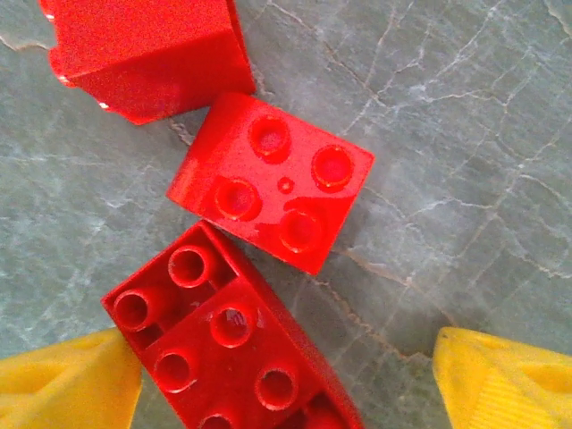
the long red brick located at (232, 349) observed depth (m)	0.077
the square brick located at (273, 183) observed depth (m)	0.080
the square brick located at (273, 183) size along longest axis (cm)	4.3
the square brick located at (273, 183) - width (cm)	3.1
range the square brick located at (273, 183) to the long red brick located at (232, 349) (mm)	38
